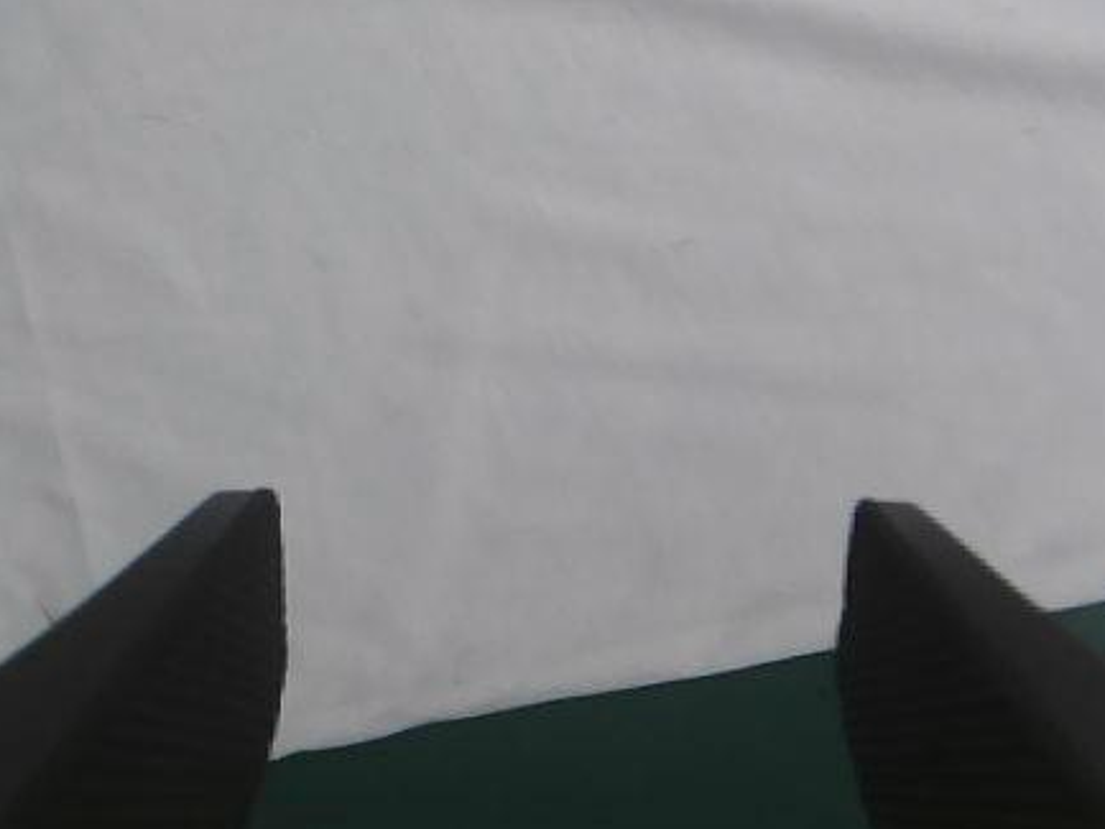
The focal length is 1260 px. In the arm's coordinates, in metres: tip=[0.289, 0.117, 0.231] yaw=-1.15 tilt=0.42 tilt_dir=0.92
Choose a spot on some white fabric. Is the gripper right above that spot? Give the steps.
White fabric: at (588, 141)
Where the gripper would land: (698, 409)
Error right in the picture ≈ -0.025 m
Error up in the picture ≈ 0.057 m
Picture right, in the arm's axes = (cos(yaw), sin(yaw)) = (cos(-1.15), sin(-1.15)) = (0.408, -0.913)
Picture up, in the arm's axes = (-sin(yaw), cos(yaw)) = (0.913, 0.408)
Move = error right * picture right + error up * picture up = -0.025 * (0.408, -0.913) + 0.057 * (0.913, 0.408) = (0.042, 0.046) m
Target = tip + move = (0.289, 0.117) + (0.042, 0.046) = (0.331, 0.163) m
Distance to move = sqrt(0.042^2 + 0.046^2) = 0.062 m
Lined up (within 0.02 m)? 0.062 >= 0.02, so no
